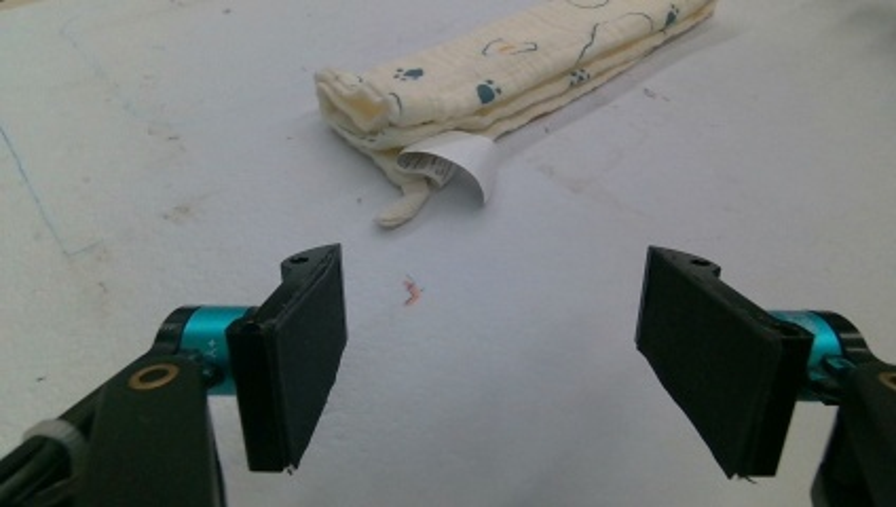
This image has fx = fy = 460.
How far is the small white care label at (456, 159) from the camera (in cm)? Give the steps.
Real span ~ 3.8 cm
Endpoints: (414, 144), (495, 173)
Apparent span = sqrt((495 - 414)**2 + (173 - 144)**2) = 86 px
Distance from the camera = focal length * real span / apparent span = 460 * 3.8 / 86 = 20.3 cm
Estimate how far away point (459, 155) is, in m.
0.19
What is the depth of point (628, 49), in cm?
27.0
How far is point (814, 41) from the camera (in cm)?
31.1
